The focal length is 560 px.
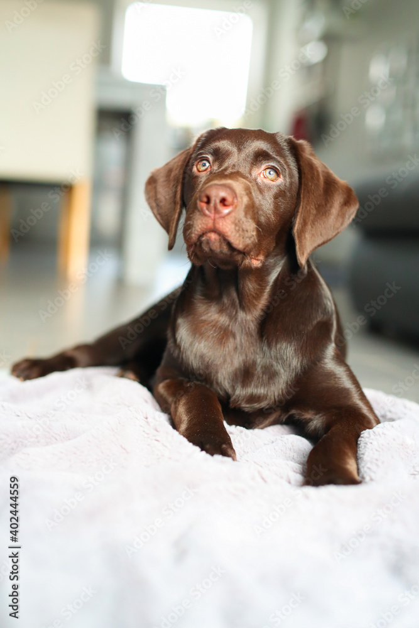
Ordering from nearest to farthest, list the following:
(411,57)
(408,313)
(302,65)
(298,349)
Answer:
(298,349) → (408,313) → (411,57) → (302,65)

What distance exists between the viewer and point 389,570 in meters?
0.97

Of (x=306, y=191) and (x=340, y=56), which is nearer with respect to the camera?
(x=306, y=191)

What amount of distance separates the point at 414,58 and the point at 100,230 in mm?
5938

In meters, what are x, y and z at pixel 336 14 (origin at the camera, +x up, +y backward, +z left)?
(4.27, -7.92, -1.81)

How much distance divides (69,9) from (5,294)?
324cm

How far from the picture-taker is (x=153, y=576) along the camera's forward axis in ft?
3.02

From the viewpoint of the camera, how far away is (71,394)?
180 centimetres

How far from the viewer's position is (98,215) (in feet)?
33.1

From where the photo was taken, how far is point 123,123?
6535 millimetres

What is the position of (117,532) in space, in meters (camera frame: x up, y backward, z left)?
(-0.39, -0.99, 0.16)

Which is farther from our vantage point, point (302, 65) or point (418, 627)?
point (302, 65)

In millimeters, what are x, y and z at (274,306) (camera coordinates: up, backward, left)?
(20, -1578, -183)

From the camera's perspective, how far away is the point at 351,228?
7.00 metres

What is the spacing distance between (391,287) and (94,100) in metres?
3.94

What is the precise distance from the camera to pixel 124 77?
19.2 feet

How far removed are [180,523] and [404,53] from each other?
22.6 feet

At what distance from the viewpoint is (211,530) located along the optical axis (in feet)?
3.18

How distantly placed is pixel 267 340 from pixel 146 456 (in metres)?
0.49

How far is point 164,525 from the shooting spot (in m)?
1.01

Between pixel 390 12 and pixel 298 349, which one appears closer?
pixel 298 349

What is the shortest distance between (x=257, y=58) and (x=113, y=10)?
10.1ft

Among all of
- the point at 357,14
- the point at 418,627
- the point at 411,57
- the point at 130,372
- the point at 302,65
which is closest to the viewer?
the point at 418,627
